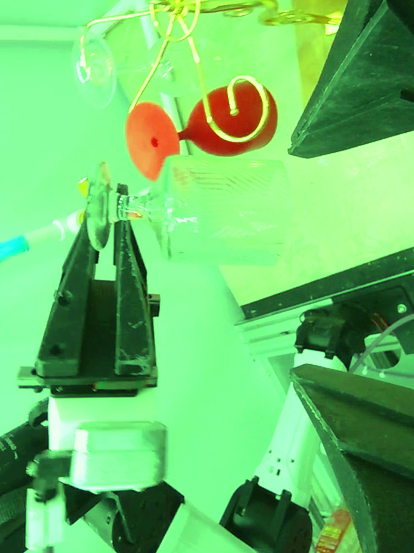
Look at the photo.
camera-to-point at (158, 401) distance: 73 centimeters
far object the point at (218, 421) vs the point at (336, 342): the point at (218, 421)
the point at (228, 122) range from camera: 39 centimeters
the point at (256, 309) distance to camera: 84 centimeters
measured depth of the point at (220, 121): 39 centimeters
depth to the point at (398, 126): 10 centimeters
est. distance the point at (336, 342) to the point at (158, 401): 36 centimeters
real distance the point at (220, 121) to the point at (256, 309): 51 centimeters
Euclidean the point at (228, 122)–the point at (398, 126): 32 centimeters
